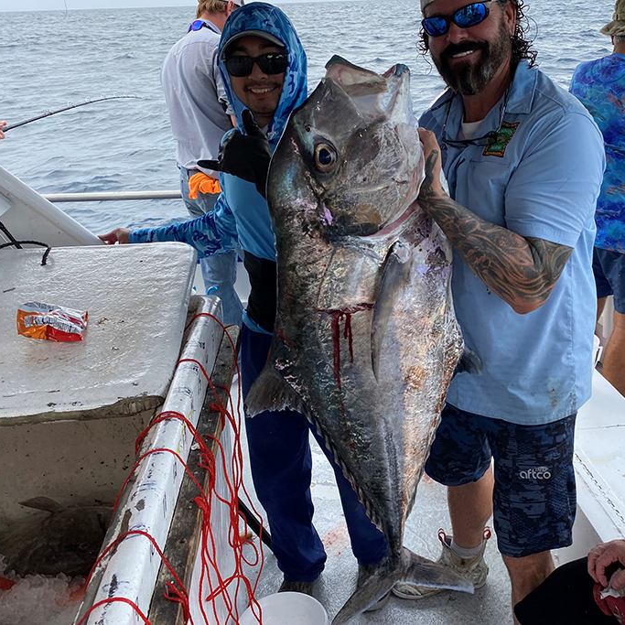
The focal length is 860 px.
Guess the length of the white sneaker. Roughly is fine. 0.3 m
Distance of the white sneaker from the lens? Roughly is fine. 2.3 m
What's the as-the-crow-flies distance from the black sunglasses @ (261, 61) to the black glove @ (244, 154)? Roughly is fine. 0.2 m
